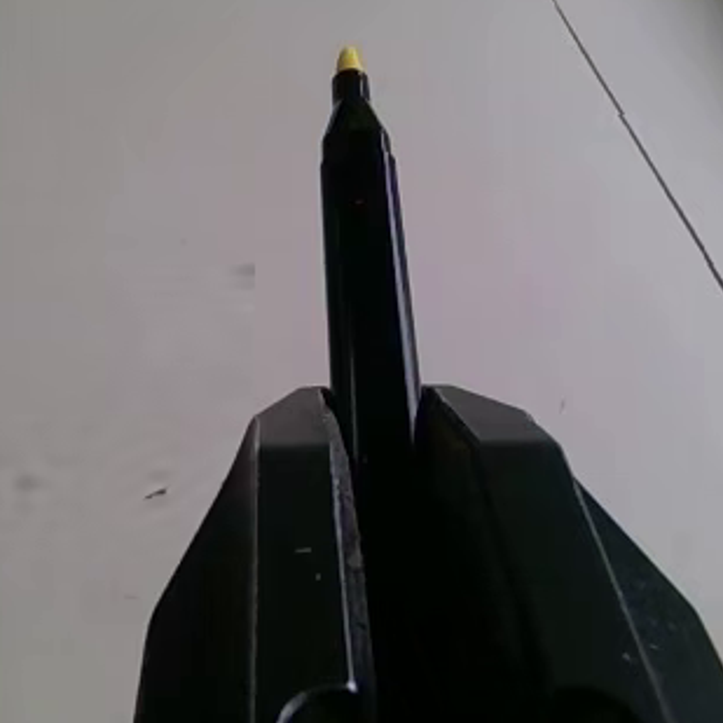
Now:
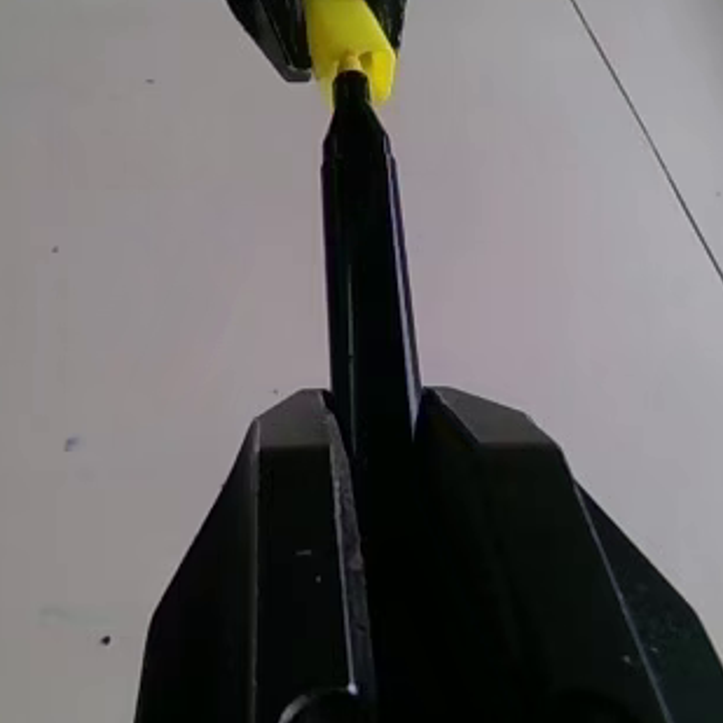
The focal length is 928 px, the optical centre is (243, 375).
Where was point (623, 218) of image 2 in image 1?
[526, 67]
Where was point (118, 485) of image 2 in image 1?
[38, 343]
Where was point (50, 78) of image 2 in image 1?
out of view
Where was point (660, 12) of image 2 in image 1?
out of view
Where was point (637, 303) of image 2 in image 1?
[543, 145]
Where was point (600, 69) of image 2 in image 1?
out of view
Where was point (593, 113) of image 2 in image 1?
out of view
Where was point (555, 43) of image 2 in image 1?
out of view
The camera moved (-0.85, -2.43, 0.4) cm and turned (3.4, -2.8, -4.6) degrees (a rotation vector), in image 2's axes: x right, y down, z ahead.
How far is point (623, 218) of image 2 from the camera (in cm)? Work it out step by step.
In image 1: (526, 67)
Lens distortion: small
Without the rotation = (526, 67) rotated by (-3.4, 2.8, 4.6) degrees = (593, 148)
Shift in y = 148 - 218 = -70 px
Pixels from centre = 148 - 375 = -227 px
Depth = (focal length · move down - pixels from centre · move ahead) / shift = (928 · (-2.43) - (-227) · 0.4) / (-70) = (-2255.04 - (-90.8)) / (-70) = -2164.24 / (-70) = 30.9 cm
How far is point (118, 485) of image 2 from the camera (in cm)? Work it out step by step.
In image 1: (38, 343)
Lens distortion: small
Without the rotation = (38, 343) rotated by (-3.4, 2.8, 4.6) degrees = (86, 384)
Shift in y = 384 - 485 = -101 px
Pixels from centre = 384 - 375 = 9 px
Depth = (focal length · move down - pixels from centre · move ahead) / shift = (928 · (-2.43) - 9 · 0.4) / (-101) = (-2255.04 - 3.6) / (-101) = -2258.64 / (-101) = 22.4 cm
